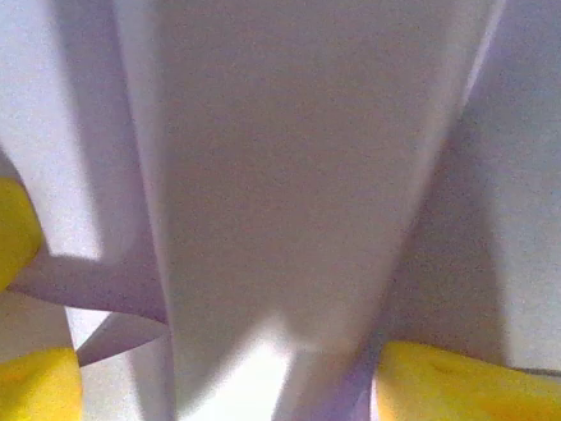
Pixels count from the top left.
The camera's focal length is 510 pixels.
What's the along-axis gap between the gripper tips and the paper at [216, 71]? Roughly is fine. Tell me briefly.
The paper at [216, 71] is 2 centimetres ahead.
vertical gripper-frame offset to the paper at [216, 71]? Roughly is fine. Tell me briefly.
That's 5 centimetres up, gripper frame.
